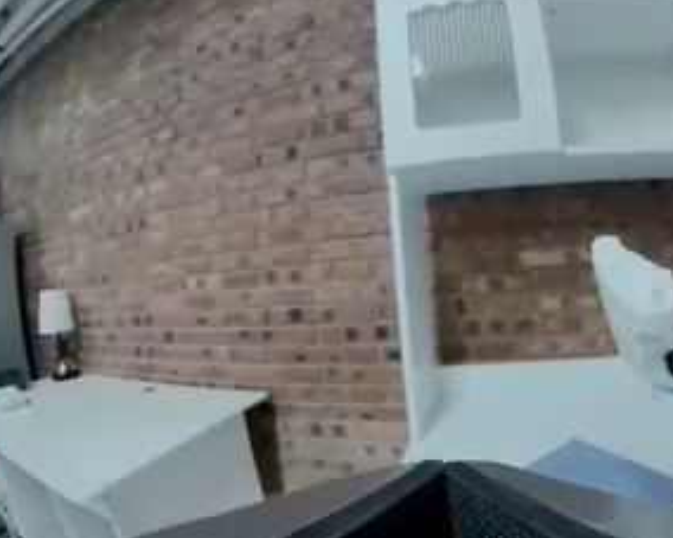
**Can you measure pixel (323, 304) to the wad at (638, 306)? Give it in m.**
0.906 metres

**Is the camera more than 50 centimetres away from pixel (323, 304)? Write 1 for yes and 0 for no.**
1

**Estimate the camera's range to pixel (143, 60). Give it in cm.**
131.6 centimetres

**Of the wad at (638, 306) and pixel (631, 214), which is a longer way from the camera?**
pixel (631, 214)

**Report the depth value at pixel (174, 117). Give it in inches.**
48.7 inches

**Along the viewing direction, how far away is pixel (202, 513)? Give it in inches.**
31.4 inches

